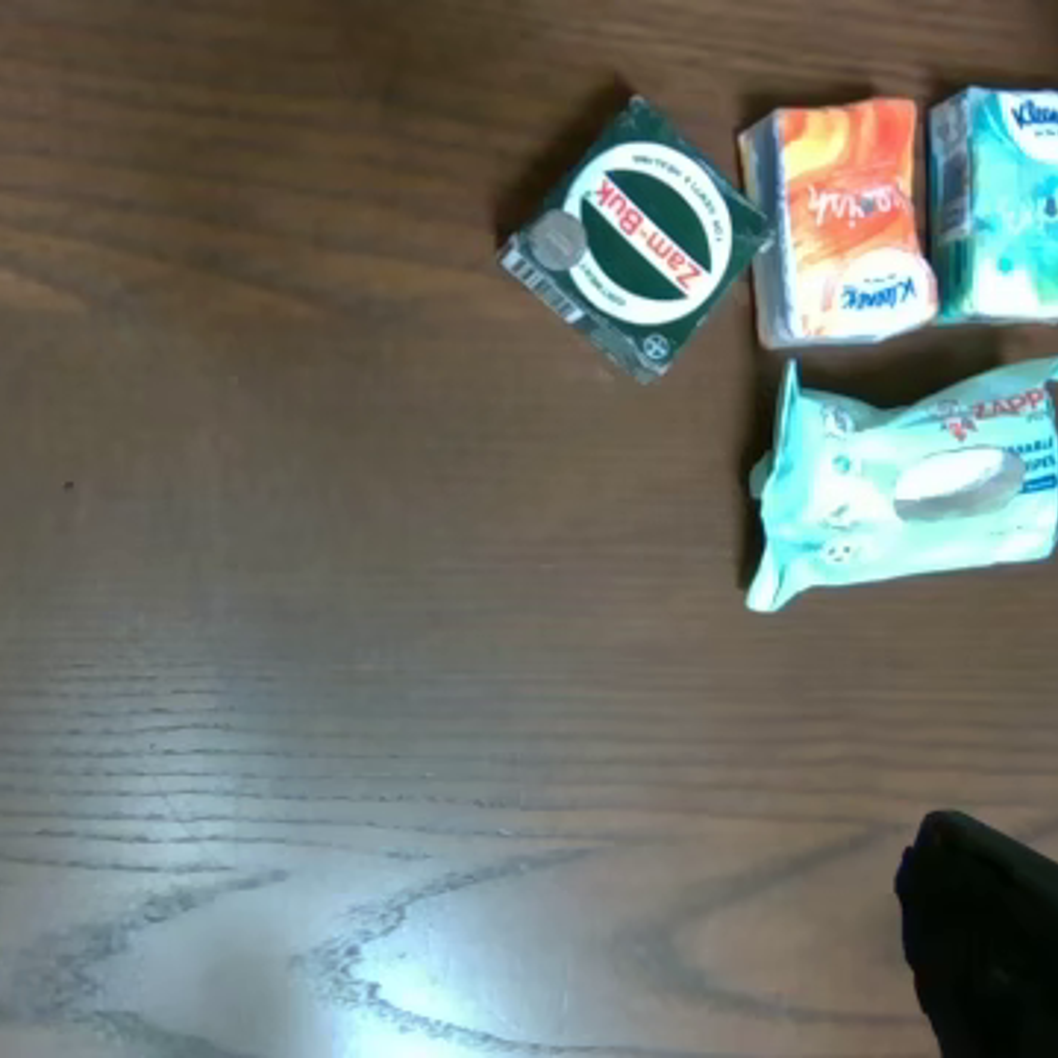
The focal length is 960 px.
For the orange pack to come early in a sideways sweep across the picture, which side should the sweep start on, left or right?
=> right
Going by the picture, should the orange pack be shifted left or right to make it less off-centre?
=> left
